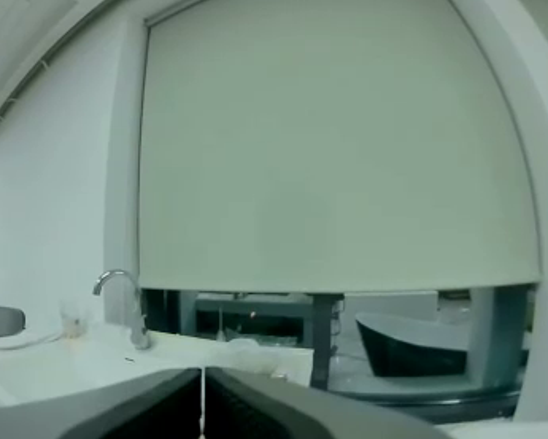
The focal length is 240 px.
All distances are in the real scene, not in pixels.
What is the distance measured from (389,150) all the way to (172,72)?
1.042m

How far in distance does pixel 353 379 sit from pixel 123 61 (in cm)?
199.0

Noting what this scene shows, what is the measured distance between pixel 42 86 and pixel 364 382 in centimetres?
284.0

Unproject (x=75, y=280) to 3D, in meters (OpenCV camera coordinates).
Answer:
(-0.842, 0.256, 0.774)

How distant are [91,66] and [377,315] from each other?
7.744 ft

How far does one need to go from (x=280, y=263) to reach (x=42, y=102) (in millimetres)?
1925

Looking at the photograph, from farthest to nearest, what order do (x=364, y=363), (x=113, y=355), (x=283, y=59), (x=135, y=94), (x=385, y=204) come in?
(x=364, y=363)
(x=135, y=94)
(x=283, y=59)
(x=385, y=204)
(x=113, y=355)

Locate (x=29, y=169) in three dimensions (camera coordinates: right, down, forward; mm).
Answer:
(-1519, -381, 1018)

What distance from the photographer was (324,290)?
2.512ft

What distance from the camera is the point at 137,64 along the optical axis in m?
1.059

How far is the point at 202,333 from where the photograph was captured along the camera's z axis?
138.9 cm

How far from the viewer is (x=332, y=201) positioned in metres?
0.806

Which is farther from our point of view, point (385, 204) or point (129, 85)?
point (129, 85)

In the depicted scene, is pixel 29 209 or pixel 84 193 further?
pixel 29 209

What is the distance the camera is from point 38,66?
1225mm

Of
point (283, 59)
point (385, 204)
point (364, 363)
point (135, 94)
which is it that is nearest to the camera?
point (385, 204)

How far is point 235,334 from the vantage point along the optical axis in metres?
1.028

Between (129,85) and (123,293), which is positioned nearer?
(123,293)

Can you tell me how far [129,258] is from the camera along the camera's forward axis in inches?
35.20

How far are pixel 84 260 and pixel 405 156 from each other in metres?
1.263

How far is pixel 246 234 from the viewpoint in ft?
2.771

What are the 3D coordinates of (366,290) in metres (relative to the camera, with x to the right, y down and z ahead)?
(0.294, 0.213, 0.742)

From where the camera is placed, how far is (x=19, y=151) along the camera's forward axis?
1.105 m
